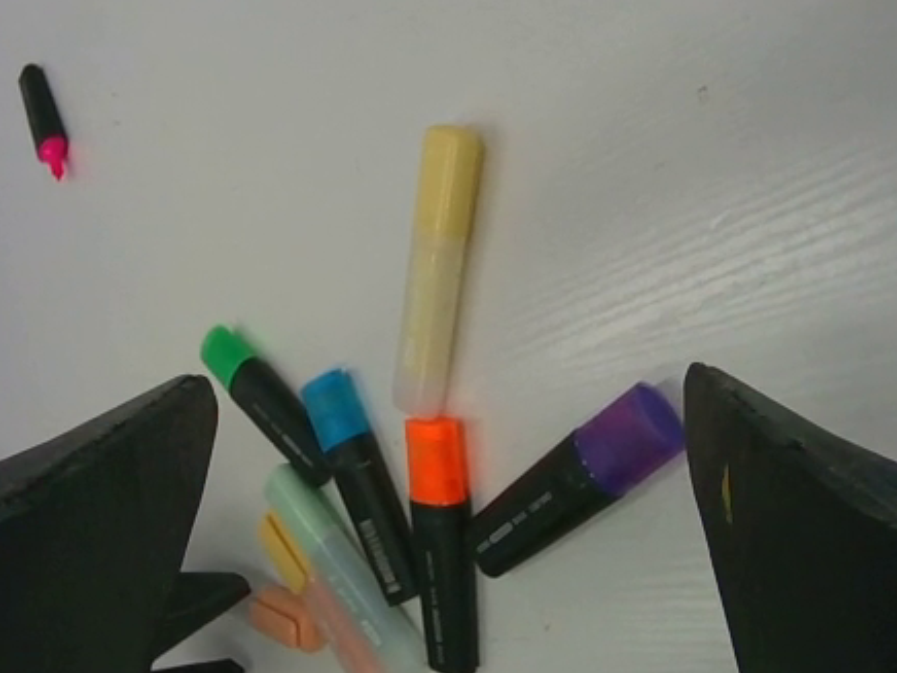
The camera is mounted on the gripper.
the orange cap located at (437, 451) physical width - 2.3 centimeters
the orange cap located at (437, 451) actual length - 3.4 centimeters
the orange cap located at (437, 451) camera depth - 32.4 centimeters
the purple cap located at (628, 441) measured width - 3.5 centimeters
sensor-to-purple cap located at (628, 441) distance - 26.2 centimeters
